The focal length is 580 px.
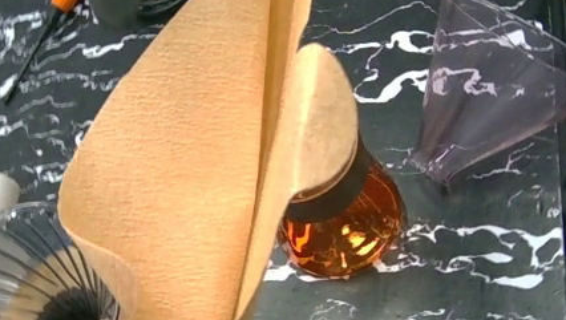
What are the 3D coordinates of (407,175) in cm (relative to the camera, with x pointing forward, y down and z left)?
(41.8, 1.2, -8.5)

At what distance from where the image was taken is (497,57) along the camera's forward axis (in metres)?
0.439

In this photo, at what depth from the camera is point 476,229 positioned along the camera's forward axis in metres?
0.384

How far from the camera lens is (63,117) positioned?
0.563m

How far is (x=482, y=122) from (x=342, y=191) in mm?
144

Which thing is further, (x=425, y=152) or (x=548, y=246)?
(x=425, y=152)

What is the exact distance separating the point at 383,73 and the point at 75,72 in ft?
1.048

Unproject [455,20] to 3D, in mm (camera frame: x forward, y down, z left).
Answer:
(465, -103, -126)

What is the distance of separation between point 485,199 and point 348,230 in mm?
98

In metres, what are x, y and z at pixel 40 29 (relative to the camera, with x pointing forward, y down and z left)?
(0.647, -0.151, 0.280)

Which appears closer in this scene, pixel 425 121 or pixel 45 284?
pixel 45 284

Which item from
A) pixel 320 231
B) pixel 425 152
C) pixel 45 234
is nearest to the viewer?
pixel 45 234

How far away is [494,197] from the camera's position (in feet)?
1.283

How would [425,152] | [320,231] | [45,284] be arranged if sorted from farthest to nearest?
1. [425,152]
2. [320,231]
3. [45,284]

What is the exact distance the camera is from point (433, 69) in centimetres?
44.7

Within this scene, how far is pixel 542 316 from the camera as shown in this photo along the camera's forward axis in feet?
1.138

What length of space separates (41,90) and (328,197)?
404 mm

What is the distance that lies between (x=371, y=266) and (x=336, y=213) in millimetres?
74

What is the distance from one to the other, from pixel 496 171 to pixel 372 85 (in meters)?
0.116

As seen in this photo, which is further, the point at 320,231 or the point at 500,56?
the point at 500,56

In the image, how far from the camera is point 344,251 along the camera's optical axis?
372 mm

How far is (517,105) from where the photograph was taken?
0.415 m

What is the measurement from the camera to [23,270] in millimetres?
302
